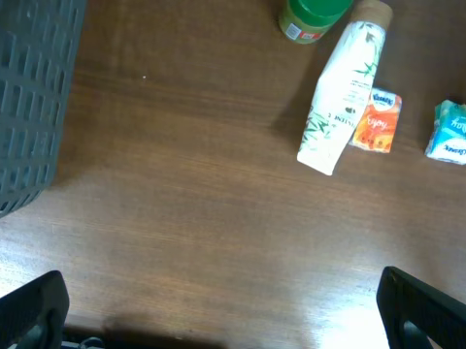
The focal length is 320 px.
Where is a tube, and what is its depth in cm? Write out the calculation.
Location: (348, 76)
Opposite edges: (321, 75), (370, 94)
Apparent size = √((370 - 321)² + (94 - 75)²) = 53 px
Actual size ≈ 6.4 cm
Depth = focal length × actual size / apparent size = 320 × 6.4 / 53 = 38.6 cm
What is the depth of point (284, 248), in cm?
42.9
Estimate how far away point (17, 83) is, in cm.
27.6
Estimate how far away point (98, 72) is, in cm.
40.8
